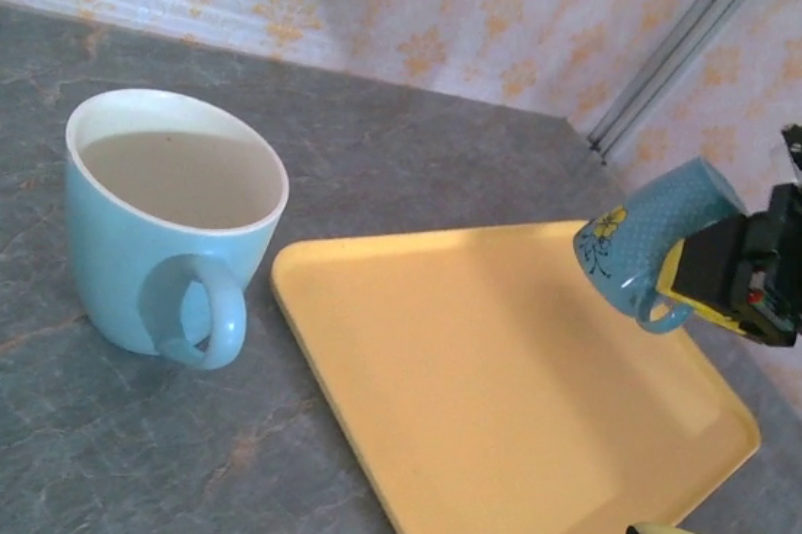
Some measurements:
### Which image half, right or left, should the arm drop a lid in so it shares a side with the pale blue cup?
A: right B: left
B

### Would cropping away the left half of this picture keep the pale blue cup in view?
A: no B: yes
A

